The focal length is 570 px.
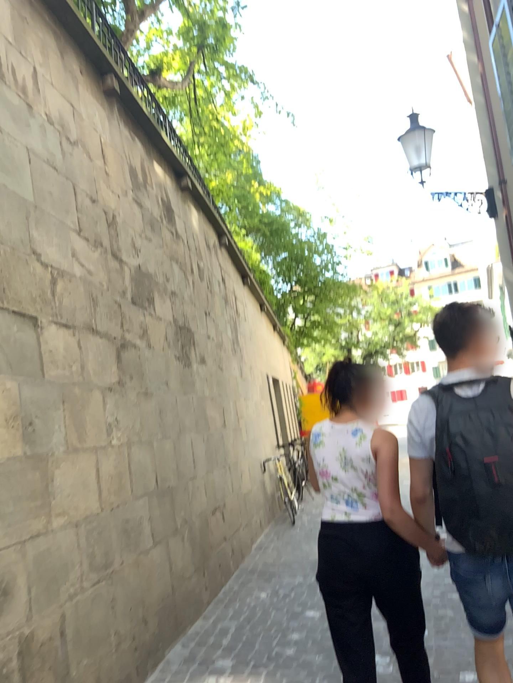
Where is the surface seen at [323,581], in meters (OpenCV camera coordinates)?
(0.25, 0.94, 2.22)

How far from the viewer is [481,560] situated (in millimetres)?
1819

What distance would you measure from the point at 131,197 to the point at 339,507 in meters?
3.24

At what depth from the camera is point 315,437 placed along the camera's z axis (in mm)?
2350

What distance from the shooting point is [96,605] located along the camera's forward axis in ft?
9.66

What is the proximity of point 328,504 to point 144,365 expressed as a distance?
2.25 metres

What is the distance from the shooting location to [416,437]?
201 centimetres

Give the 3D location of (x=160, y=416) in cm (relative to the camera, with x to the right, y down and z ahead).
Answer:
(-73, 58, 432)

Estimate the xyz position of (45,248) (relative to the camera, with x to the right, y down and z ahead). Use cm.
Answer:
(-112, -48, 304)

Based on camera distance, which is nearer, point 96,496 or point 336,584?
point 336,584

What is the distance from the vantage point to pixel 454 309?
2061 mm

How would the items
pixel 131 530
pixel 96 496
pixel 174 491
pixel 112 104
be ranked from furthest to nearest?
1. pixel 112 104
2. pixel 174 491
3. pixel 131 530
4. pixel 96 496

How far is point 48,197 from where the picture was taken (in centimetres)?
319

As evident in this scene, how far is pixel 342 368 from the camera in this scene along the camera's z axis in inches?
93.2

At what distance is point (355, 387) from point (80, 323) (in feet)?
5.71

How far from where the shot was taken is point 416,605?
225cm

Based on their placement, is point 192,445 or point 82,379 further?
point 192,445

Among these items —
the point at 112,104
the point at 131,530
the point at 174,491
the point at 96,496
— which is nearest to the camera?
the point at 96,496

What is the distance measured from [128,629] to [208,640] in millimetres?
828

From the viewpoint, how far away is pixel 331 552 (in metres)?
2.21

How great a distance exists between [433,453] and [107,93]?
13.2 feet

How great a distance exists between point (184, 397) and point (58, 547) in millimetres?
2344

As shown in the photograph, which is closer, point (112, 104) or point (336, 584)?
point (336, 584)
